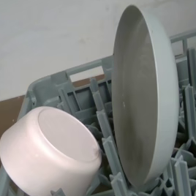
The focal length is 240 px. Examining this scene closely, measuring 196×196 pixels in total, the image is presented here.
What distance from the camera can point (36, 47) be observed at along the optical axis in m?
0.60

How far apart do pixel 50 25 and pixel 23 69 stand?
14.2cm

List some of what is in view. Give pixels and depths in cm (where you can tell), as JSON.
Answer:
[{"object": "plate", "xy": [145, 97]}, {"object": "bowl", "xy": [50, 152], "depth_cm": 21.8}]

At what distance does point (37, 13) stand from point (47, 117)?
0.39 metres

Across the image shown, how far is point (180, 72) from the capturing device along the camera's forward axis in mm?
443

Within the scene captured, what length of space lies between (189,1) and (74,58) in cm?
29.8

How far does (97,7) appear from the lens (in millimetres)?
553

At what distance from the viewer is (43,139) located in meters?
0.22

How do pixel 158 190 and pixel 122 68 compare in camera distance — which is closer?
pixel 158 190

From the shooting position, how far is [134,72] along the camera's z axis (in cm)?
26.1

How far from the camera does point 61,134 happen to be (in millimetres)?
245

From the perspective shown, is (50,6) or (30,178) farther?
(50,6)

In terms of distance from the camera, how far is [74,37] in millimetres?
586

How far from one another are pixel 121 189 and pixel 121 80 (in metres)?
0.16

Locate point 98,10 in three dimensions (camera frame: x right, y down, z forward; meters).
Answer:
(0.000, -0.203, 0.555)

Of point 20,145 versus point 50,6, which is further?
point 50,6

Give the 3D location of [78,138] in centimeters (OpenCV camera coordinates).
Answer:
(-2.2, 4.5, 26.3)

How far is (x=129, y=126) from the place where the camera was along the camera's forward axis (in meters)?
0.28
